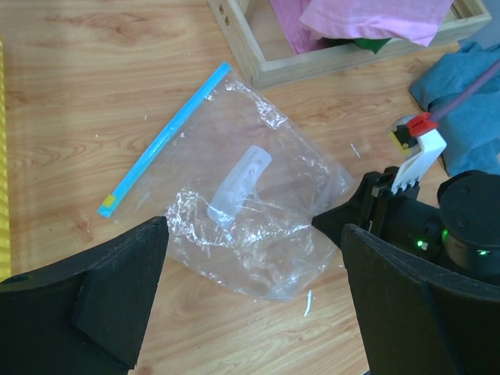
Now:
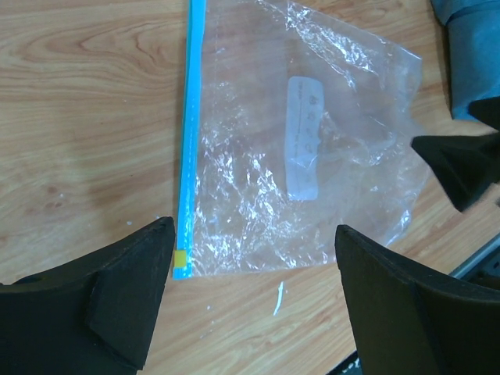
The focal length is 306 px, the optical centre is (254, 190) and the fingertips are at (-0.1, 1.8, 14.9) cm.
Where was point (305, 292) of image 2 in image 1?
[330, 301]
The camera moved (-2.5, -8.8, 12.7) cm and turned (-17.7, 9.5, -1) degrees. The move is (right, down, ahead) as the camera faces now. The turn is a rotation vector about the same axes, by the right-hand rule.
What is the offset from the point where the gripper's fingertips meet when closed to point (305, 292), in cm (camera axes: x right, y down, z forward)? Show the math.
In image 1: (330, 301)
Lens distortion: small
Corrected for the turn = (330, 301) rotated by (17.7, -9.5, 1) degrees = (274, 201)
Shift in y = 201 - 292 = -91 px
Pixels from centre = 201 - 190 = 11 px
Depth = (focal length × move down - pixels from centre × move ahead) / shift = (306 × (-8.8) - 11 × 12.7) / (-91) = (-2692.8 - 139.7) / (-91) = -2832.5 / (-91) = 31.1 cm
Right of the camera = (x - centre x) × depth / focal length = (305 - 254) × 31.1 / 306 = 5.2 cm
Down from the camera = (y - centre y) × depth / focal length = (292 - 190) × 31.1 / 306 = 10.4 cm
From the fingertips = (right, down, depth) - fingertips = (5.2, 10.4, 31.1) - (-0.1, 1.8, 14.9) = (5.3, 8.6, 16.2) cm
Between the fingers? no
